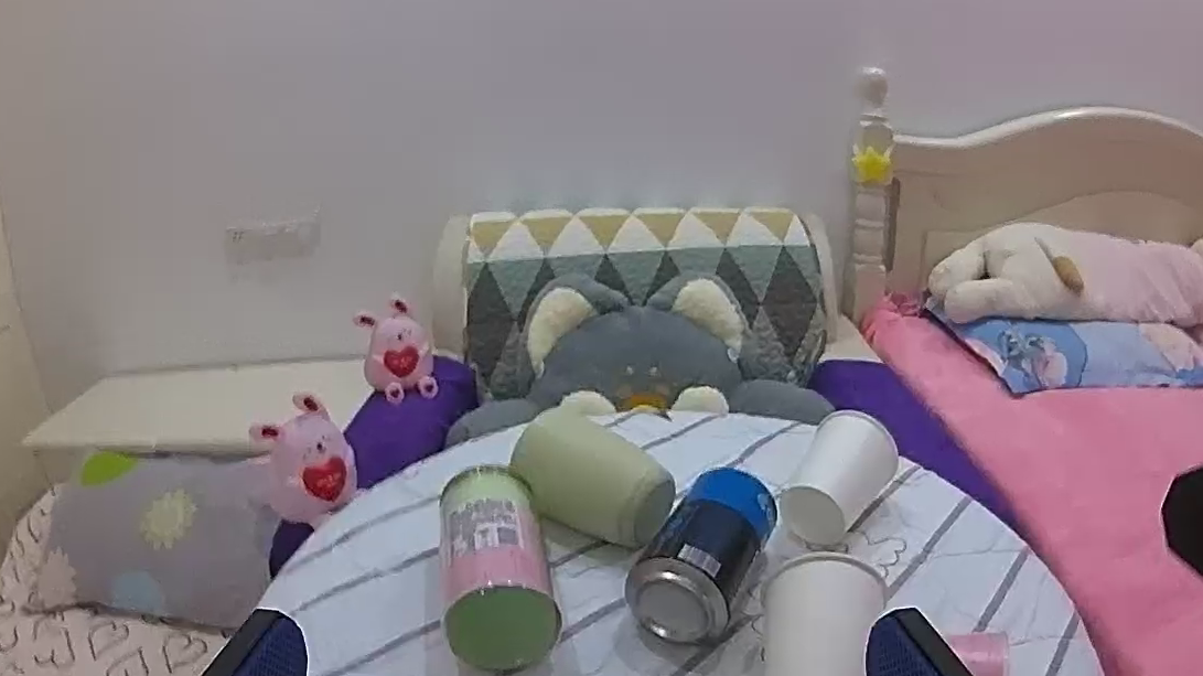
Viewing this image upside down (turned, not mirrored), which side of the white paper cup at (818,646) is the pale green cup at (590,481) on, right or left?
Right.
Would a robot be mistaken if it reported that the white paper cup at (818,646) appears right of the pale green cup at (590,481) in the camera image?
No.
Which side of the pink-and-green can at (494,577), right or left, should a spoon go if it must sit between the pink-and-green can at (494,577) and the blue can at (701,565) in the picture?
Right.
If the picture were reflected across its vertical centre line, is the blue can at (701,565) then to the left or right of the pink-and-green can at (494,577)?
Left.
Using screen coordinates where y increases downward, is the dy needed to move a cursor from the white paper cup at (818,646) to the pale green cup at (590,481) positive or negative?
Negative.
